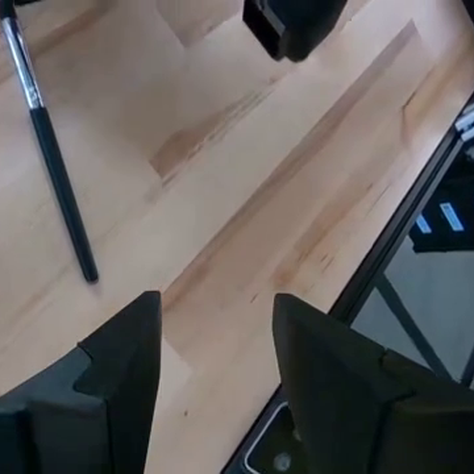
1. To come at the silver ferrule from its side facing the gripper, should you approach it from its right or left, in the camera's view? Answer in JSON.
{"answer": "right"}
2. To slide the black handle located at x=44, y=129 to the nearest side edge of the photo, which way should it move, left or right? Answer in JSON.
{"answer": "left"}
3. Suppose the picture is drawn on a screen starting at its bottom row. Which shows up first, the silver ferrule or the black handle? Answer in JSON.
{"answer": "the black handle"}
